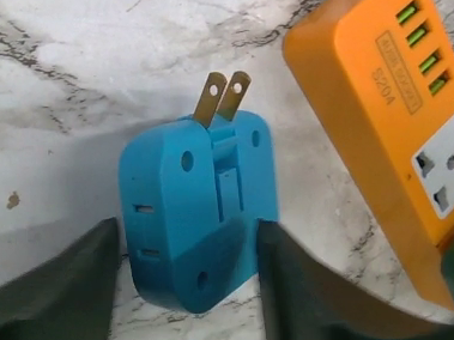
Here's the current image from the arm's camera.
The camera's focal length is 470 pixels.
Q1. After a left-right flip of the image, is the orange socket block at pixel x=371, y=61 to the left or right of the blue plug adapter?
1) left 2) right
A1. 1) left

Q2. Does nudging the orange socket block at pixel x=371, y=61 toward the right edge of the picture mean closing in on the blue plug adapter sideways?
1) no 2) yes
A2. 1) no

